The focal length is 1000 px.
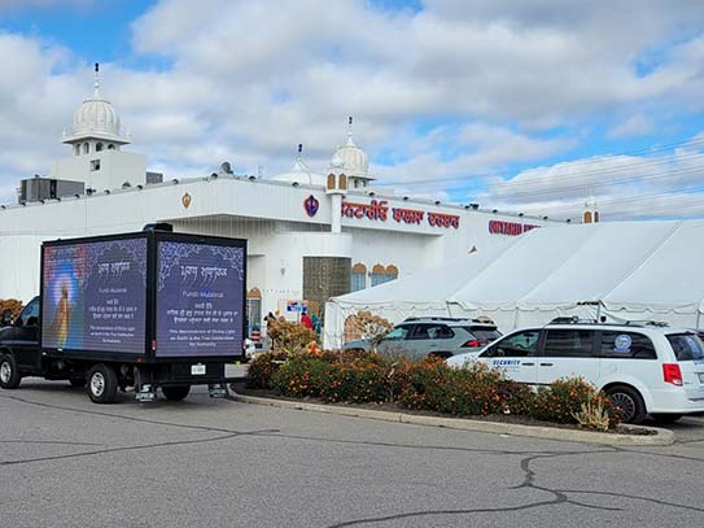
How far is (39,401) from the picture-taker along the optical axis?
671 inches

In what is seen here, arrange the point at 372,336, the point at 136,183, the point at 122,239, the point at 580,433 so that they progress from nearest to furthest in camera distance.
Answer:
the point at 580,433
the point at 122,239
the point at 372,336
the point at 136,183

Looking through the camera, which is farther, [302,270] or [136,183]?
[136,183]

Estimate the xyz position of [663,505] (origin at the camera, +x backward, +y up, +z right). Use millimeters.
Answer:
(-8831, -2060, 2644)

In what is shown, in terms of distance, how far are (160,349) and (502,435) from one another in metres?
5.66

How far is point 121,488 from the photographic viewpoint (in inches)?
347

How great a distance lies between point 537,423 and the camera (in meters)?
14.0

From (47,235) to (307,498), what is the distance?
2016 inches

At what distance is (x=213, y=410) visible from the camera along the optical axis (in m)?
16.1

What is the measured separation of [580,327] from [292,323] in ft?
20.9

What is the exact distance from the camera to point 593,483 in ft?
32.4

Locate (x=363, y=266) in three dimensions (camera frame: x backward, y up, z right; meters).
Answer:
(-52.16, -0.14, 0.58)

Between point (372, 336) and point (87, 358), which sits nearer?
point (87, 358)

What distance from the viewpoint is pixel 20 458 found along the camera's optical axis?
10400 mm

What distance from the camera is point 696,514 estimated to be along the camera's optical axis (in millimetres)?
8484

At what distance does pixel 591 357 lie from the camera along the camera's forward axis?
15410 millimetres

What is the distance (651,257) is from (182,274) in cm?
1579

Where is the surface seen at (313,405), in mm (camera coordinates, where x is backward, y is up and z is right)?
(-16322, -2298, -637)

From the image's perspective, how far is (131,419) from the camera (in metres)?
14.4

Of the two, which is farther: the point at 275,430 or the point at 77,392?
the point at 77,392

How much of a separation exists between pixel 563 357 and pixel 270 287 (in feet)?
108

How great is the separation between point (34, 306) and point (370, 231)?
3395 cm

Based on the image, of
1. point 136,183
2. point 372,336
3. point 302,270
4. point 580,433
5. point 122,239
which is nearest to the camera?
point 580,433
